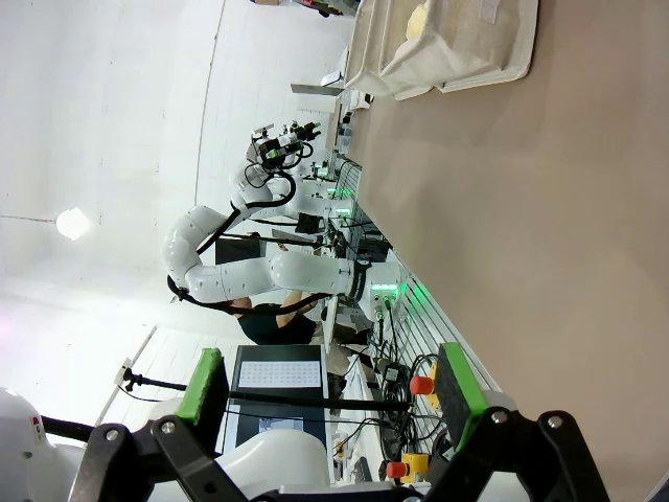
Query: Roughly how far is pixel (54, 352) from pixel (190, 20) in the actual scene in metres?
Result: Around 4.0 m.
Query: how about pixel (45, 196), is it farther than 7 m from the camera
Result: no
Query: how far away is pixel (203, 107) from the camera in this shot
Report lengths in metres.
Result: 4.1 m, roughly.
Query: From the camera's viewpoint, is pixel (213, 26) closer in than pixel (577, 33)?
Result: no
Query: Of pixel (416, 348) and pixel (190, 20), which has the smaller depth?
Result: Pixel (416, 348), I think.
